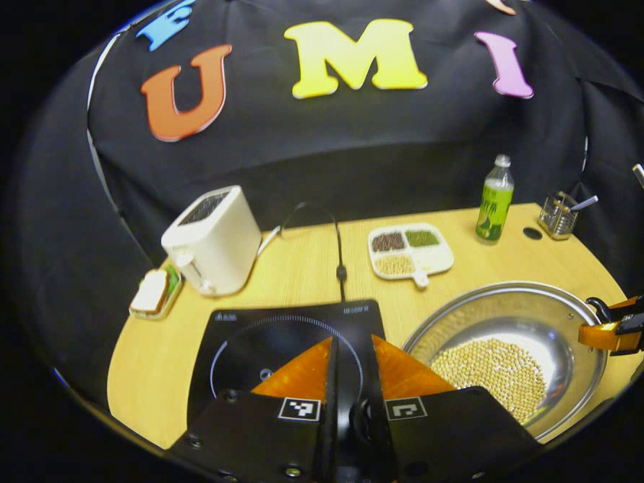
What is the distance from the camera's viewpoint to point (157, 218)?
672 millimetres

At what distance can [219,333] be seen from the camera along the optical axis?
306mm

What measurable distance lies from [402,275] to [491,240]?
23.6 cm

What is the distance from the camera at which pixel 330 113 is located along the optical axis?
507mm

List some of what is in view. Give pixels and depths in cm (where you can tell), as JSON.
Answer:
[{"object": "power cord", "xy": [342, 273]}, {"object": "cooktop", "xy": [256, 338], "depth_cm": 29.1}, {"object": "pot", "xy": [517, 317]}, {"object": "white toaster", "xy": [213, 241], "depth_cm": 38.1}, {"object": "metal utensil holder", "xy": [560, 215]}, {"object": "green bottle", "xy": [495, 201], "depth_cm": 35.9}]

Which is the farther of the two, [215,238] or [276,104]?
[276,104]

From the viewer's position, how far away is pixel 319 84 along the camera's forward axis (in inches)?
17.91

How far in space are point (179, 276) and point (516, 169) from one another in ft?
3.311

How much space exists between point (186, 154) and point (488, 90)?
0.894 metres

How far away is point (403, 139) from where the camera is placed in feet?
1.757

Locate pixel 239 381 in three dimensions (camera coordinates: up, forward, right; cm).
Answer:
(-19.9, 23.2, -11.3)

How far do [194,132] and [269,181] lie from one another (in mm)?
293

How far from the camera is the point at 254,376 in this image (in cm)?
23.8

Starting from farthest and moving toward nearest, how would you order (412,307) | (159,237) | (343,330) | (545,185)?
1. (159,237)
2. (545,185)
3. (412,307)
4. (343,330)

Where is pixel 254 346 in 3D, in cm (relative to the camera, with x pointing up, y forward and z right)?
(-16.2, 27.9, -9.8)

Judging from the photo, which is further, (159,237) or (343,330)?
(159,237)

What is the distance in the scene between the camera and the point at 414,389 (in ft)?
0.277

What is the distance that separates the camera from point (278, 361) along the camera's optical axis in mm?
256
